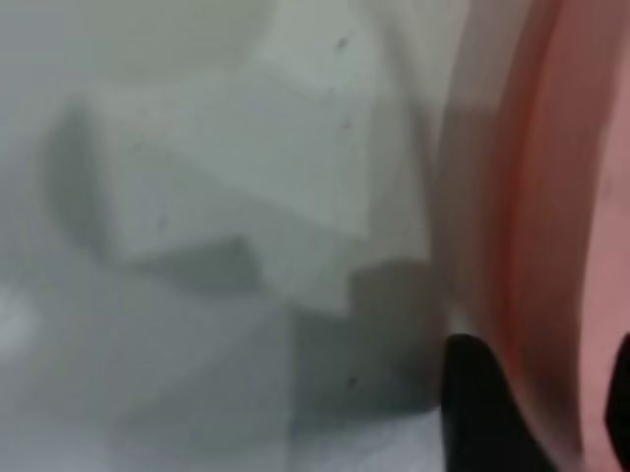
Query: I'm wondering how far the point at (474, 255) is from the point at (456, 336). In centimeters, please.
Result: Approximately 1.8 centimeters.
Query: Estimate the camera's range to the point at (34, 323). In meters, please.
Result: Approximately 0.081 meters.
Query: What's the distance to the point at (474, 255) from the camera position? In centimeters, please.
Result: Approximately 12.7 centimeters.
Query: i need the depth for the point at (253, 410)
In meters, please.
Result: Approximately 0.102 meters.
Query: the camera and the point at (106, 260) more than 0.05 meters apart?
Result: Yes.
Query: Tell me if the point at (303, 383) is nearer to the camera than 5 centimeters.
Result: No.
